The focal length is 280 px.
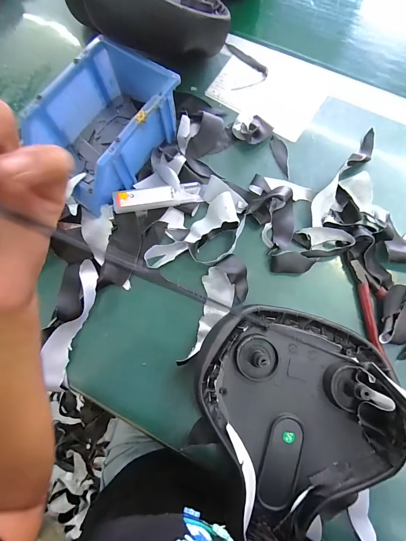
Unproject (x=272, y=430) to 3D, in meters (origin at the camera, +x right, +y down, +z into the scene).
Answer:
(0.063, 0.144, 0.248)

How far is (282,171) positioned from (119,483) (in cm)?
47.0

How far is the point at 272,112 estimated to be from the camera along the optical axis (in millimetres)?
389

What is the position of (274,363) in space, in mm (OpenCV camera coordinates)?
(67, 87, 256)

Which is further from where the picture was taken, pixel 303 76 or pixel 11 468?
pixel 303 76

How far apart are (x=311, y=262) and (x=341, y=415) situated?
0.159 meters

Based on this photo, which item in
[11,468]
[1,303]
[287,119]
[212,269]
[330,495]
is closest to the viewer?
[1,303]

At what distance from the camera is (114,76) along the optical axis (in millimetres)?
376

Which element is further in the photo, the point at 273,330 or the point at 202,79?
the point at 202,79

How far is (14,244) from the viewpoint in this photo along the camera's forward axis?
0.141 meters

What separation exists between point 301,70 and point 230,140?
0.520ft

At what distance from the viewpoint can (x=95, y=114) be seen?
0.379m

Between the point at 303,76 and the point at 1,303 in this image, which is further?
the point at 303,76

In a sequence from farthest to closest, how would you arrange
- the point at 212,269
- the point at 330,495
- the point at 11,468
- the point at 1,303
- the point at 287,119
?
the point at 287,119, the point at 212,269, the point at 330,495, the point at 11,468, the point at 1,303

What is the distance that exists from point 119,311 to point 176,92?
0.320 meters

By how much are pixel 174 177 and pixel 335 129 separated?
235 millimetres

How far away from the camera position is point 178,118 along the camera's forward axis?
369 mm

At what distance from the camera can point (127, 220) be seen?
343 mm

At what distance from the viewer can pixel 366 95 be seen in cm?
39.1

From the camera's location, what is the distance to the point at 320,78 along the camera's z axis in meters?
0.400

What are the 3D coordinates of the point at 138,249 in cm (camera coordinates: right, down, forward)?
(-8.0, -2.6, 34.2)

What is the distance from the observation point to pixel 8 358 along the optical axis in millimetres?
174

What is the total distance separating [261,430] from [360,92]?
45.6cm
